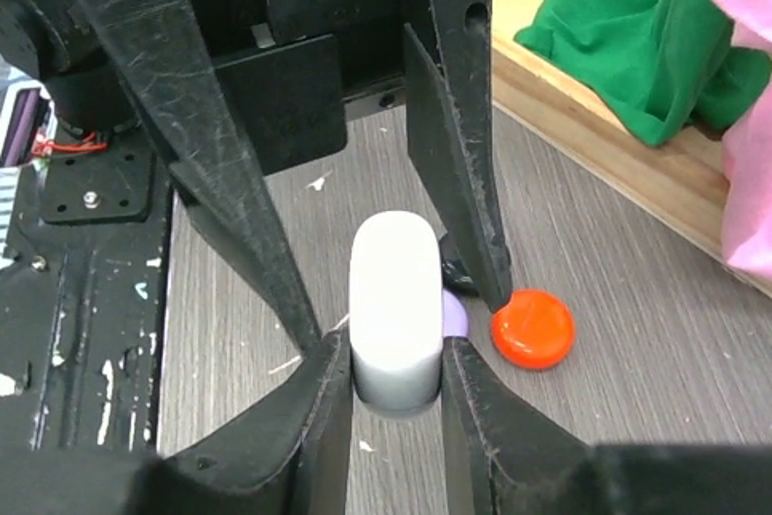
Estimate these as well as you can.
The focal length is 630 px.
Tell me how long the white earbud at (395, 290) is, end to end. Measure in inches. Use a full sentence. The longest visible dimension of the white earbud at (395, 290) is 1.8 in.
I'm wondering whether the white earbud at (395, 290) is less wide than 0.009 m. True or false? False.
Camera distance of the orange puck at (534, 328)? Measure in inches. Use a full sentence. The orange puck at (534, 328) lies at roughly 14.5 in from the camera.
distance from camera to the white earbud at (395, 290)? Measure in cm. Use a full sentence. The white earbud at (395, 290) is at a depth of 13.2 cm.
